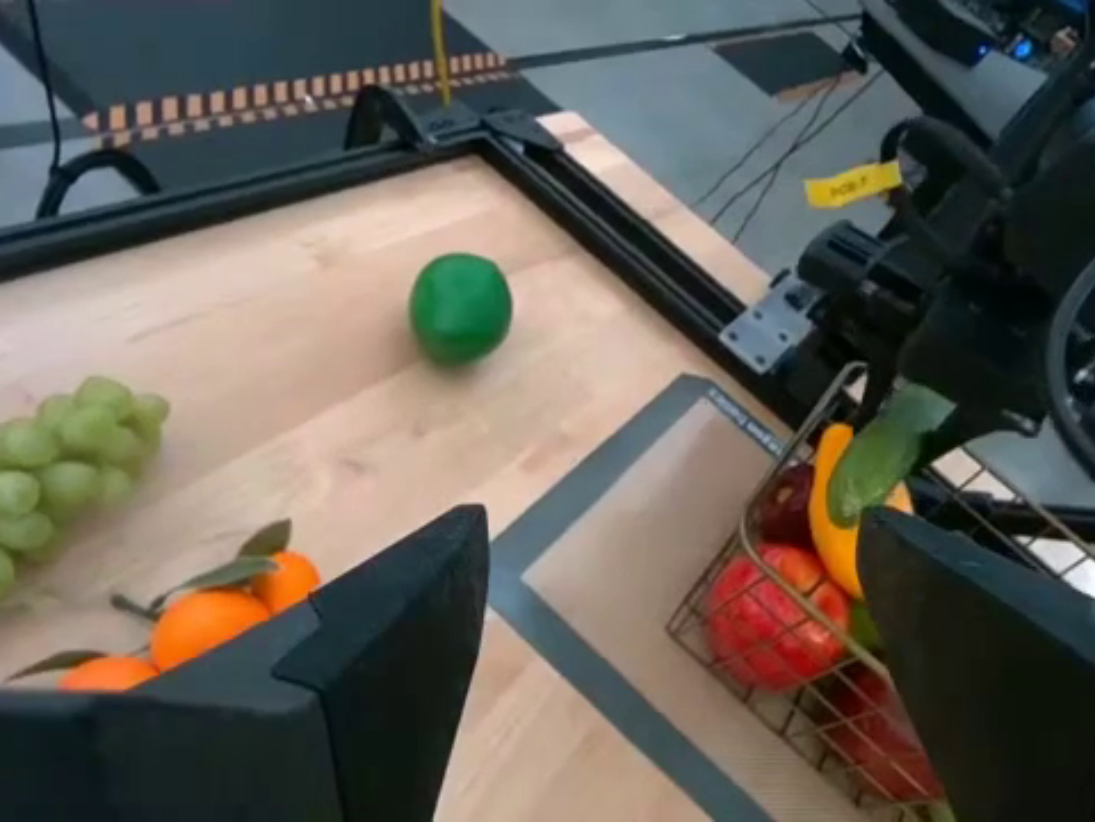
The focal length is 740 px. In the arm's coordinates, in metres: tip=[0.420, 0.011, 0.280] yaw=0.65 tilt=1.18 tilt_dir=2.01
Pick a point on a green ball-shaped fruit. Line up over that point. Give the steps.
Green ball-shaped fruit: at (457, 295)
Going straight down, the gripper lands: below the picture
Gap right in the picture ≈ -0.010 m
Gap up in the picture ≈ 0.318 m
Picture right, in the arm's axes = (cos(yaw), sin(yaw)) = (cos(0.65), sin(0.65)) = (0.796, 0.605)
Picture up, in the arm's axes = (-sin(yaw), cos(yaw)) = (-0.605, 0.796)
Move = gap right · picture right + gap up · picture up = -0.010 · (0.796, 0.605) + 0.318 · (-0.605, 0.796) = (-0.200, 0.247) m
Goal = tip + move = (0.420, 0.011) + (-0.200, 0.247) = (0.220, 0.258) m
Distance to move = √((-0.200)² + 0.247²) = 0.318 m
Lined up before the move (within 0.02 m)? 0.318 ≥ 0.02, so no
